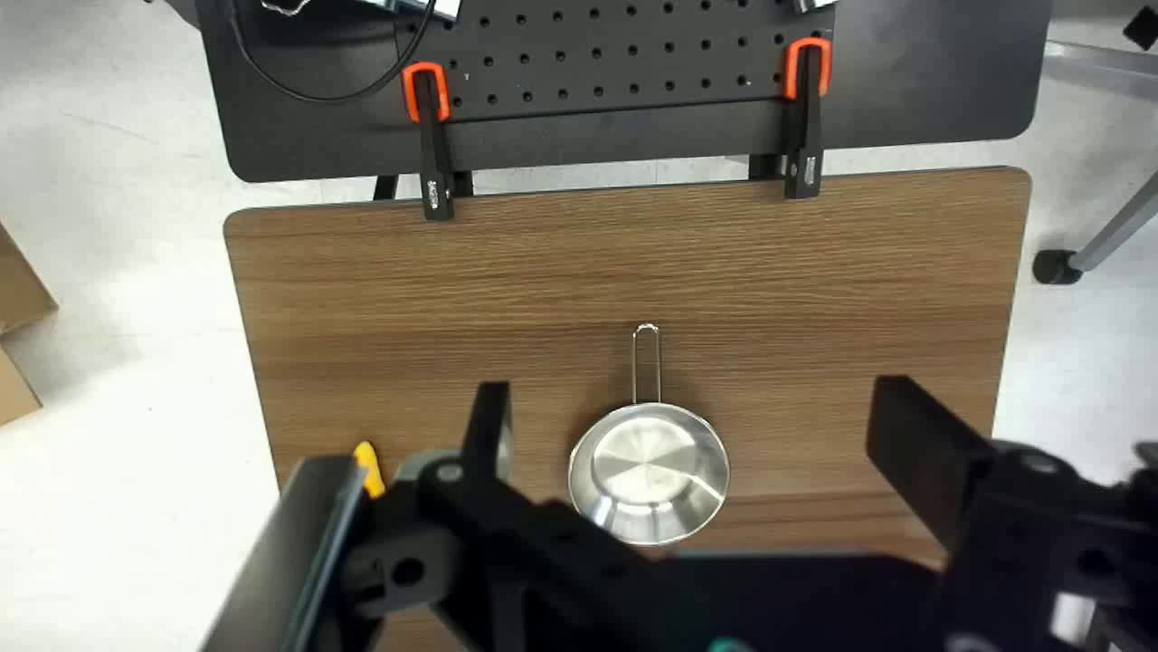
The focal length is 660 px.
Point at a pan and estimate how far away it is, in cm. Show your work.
Pixel: (649, 466)
Endpoints: (605, 415), (729, 480)
Size in the image = sqrt((729 - 605)**2 + (480 - 415)**2) = 140 px
Actual size ~ 12.2 cm
Distance from the camera = focal length * actual size / size in the image = 660 * 12.2 / 140 = 57.5 cm
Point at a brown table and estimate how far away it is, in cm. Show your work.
Pixel: (796, 272)
Endpoints: (261, 402), (1002, 360)
Size in the image = sqrt((1002 - 261)**2 + (402 - 360)**2) = 742 px
Actual size ~ 62.6 cm
Distance from the camera = focal length * actual size / size in the image = 660 * 62.6 / 742 = 55.7 cm
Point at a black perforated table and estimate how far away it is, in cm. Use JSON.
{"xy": [598, 81], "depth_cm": 46.4}
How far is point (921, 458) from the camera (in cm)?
13.8
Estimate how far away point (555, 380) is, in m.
0.563
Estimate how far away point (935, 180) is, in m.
0.502
